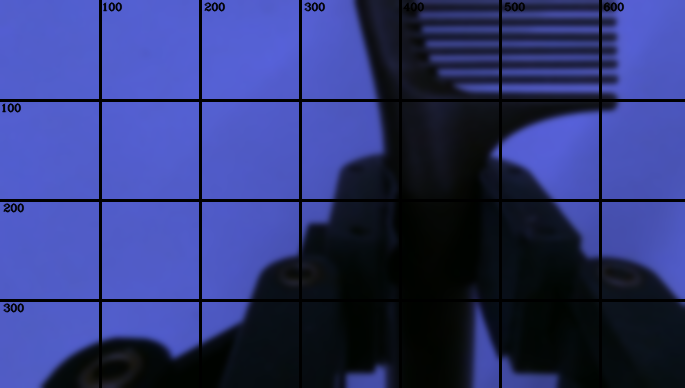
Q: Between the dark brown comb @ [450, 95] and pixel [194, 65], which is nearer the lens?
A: The dark brown comb @ [450, 95]
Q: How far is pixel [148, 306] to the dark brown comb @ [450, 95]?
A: 0.160 meters
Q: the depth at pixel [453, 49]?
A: 0.090 meters
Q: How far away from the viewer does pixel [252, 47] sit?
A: 0.251 meters
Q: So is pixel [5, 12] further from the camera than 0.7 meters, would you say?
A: No
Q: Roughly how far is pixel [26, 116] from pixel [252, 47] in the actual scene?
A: 0.114 meters
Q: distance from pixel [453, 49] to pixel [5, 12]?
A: 0.298 meters
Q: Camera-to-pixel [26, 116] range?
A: 0.259 meters
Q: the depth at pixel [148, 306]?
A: 0.204 meters
